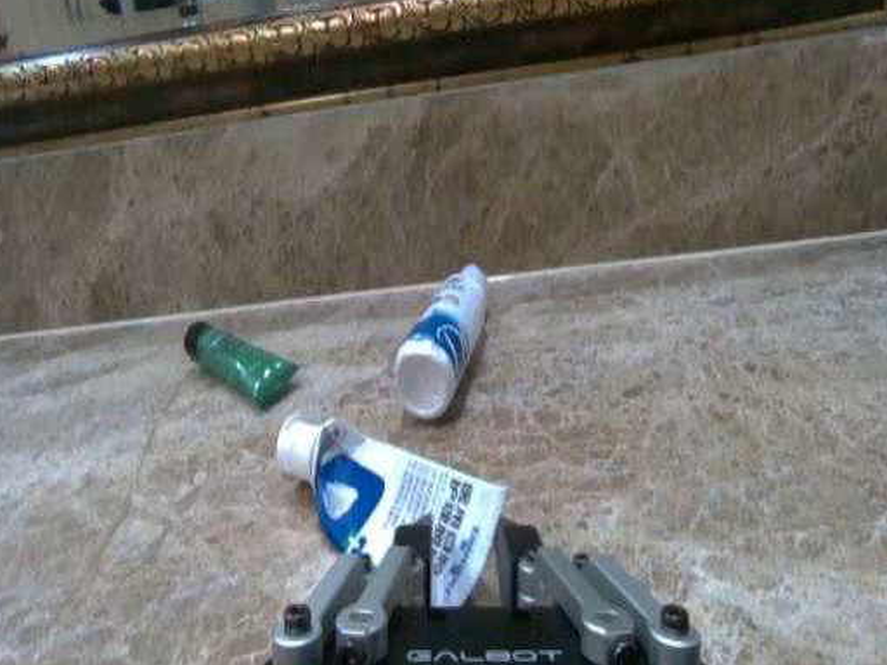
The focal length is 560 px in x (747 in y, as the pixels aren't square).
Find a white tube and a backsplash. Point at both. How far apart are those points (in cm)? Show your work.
White tube: pixel (433, 359), depth ≈ 33.2 cm
Backsplash: pixel (830, 134), depth ≈ 44.9 cm
Offset in the image plane ≈ 34.8 cm
Depth offset = 44.9 − 33.2 = 11.7 cm
Total distance = √(offset in the image plane² + depth offset²) = √(34.8² + 11.7²) = 36.7 cm
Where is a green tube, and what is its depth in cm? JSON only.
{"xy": [260, 374], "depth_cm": 38.8}
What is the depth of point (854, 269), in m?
0.431
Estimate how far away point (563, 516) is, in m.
0.273
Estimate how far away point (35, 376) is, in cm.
47.0
